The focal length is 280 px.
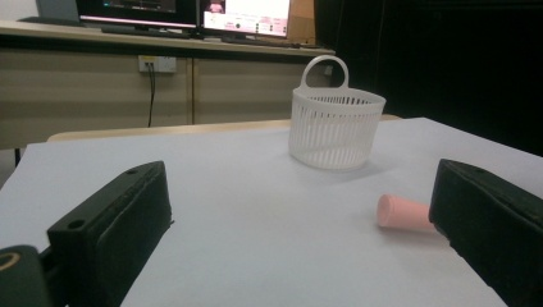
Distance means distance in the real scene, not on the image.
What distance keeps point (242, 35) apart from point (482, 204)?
1921 mm

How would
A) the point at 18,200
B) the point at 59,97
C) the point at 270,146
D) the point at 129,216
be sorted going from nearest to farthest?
the point at 129,216
the point at 18,200
the point at 270,146
the point at 59,97

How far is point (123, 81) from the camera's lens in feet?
4.300

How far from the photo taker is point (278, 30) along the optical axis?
189.3cm

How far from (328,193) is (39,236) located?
0.899 feet

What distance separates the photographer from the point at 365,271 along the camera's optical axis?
22.3 cm

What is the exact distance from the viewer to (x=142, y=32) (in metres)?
1.484

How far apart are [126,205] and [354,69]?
1.576 meters

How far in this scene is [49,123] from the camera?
125.3 cm

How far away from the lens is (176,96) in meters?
1.449

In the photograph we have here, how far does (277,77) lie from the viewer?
1666 mm

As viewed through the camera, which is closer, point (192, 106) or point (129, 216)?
point (129, 216)

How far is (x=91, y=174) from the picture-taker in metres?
0.308

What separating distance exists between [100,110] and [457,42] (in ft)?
5.321

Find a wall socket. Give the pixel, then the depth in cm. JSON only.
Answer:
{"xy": [156, 63], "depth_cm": 132.5}

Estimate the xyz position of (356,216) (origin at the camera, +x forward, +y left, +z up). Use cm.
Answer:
(29.0, -8.8, -6.6)

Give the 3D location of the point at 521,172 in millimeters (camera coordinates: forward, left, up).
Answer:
(448, -405, -29)

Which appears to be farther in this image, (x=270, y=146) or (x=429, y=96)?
(x=429, y=96)
